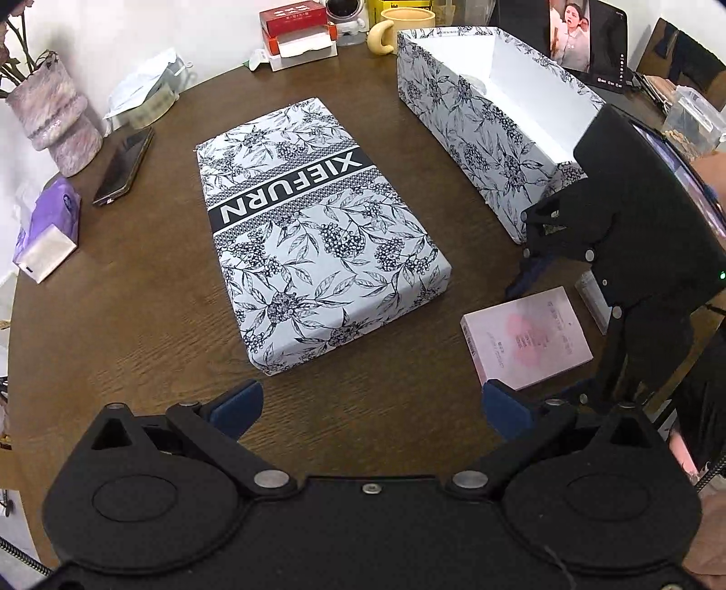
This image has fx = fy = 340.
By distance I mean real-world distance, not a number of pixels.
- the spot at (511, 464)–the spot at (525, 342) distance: 7 in
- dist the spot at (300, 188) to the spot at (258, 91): 12 in
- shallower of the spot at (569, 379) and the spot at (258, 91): the spot at (569, 379)
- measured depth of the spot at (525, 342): 9 in
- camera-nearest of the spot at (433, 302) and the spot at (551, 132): the spot at (433, 302)
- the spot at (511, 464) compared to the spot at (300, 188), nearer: the spot at (511, 464)
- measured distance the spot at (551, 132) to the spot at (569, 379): 12 in
